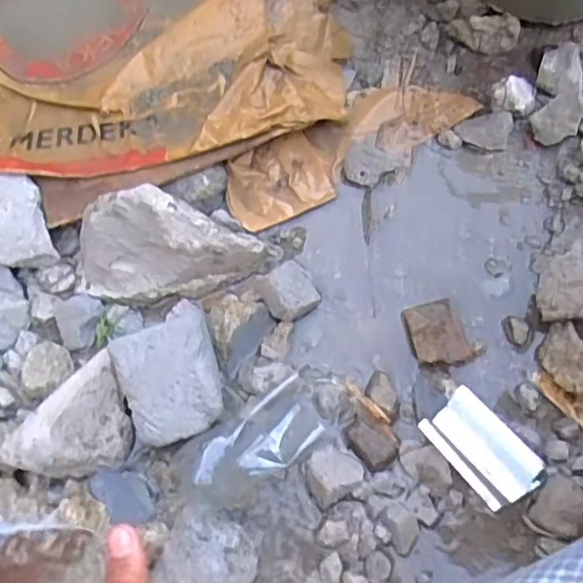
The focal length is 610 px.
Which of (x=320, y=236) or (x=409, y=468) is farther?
(x=320, y=236)

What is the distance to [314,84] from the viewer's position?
637 mm

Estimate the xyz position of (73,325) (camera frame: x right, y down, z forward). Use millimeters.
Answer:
(-213, 33, 605)

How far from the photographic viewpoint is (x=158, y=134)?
0.623 meters

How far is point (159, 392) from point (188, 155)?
23.4cm

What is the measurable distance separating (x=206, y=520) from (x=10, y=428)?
0.685 feet

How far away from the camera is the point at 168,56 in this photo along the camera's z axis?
0.640 metres

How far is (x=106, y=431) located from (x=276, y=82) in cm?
38.1

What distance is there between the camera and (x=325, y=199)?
62.0cm

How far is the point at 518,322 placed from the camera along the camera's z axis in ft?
1.793

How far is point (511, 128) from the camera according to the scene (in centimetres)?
61.3

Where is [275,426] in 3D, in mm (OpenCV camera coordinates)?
(-14, 118, 549)

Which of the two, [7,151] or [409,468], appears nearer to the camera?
[409,468]

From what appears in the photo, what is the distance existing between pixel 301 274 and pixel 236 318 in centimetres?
7.6

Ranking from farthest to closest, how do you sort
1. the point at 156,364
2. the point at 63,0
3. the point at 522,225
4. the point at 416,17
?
1. the point at 63,0
2. the point at 416,17
3. the point at 522,225
4. the point at 156,364

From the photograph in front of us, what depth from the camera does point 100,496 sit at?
0.530 meters

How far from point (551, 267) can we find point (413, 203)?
144 mm

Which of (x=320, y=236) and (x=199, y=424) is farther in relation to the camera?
(x=320, y=236)

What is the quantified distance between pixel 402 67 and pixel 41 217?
414 mm

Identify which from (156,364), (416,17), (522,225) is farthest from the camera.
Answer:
(416,17)

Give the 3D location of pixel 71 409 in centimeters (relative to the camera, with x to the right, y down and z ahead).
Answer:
(-19.1, 10.2, 54.4)

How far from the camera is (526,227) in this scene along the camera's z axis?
23.05 inches

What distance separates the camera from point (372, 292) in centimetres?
59.1
